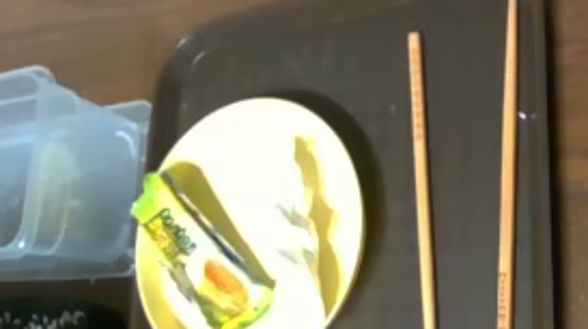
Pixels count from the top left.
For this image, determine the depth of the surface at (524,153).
Roughly 38.3 cm.
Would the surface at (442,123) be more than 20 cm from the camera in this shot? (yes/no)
Yes.
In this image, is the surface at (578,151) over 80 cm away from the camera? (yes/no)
No.
